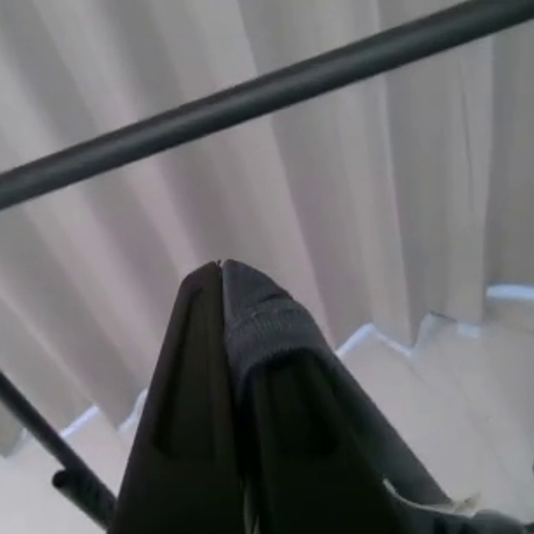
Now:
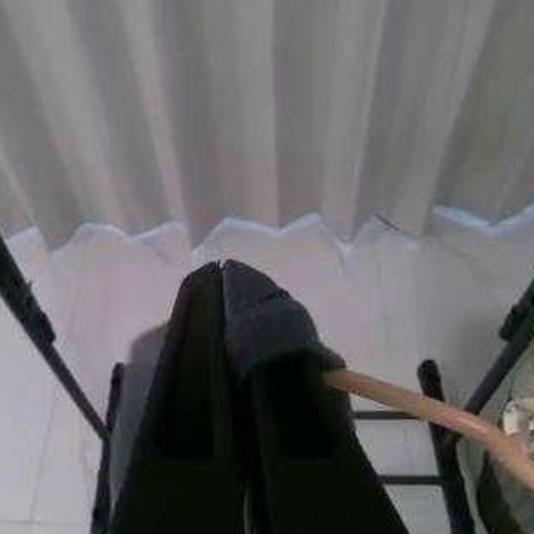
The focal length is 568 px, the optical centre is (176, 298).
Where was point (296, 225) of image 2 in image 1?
[353, 340]
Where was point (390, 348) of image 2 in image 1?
[493, 451]
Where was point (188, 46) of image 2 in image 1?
[208, 212]
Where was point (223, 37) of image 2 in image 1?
[239, 196]
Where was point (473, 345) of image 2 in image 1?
out of view
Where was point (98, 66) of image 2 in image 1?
[128, 251]
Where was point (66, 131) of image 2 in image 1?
[108, 312]
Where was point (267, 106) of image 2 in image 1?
[296, 245]
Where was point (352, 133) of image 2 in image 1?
[385, 247]
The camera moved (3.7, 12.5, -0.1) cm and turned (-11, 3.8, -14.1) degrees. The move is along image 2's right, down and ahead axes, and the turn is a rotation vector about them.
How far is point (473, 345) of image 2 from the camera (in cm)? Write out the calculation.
Same point in image 1: out of view, so can't triangulate
Depth by eye: about 132.8 cm
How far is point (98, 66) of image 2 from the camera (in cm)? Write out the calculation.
Same point in image 1: (128, 251)
Lens distortion: small
Without the rotation = (128, 251) rotated by (11, -3.8, 14.1) degrees = (115, 123)
Disparity in y = 123 - 66 = 57 px
Pixels from centre = 123 - 298 = -175 px
Depth = (focal length * move down - pixels from centre * move ahead) / disparity = (568 * 12.5 - (-175) * (-0.1)) / 57 = (7100 - 17.5) / 57 = 7082.5 / 57 = 124.3 cm
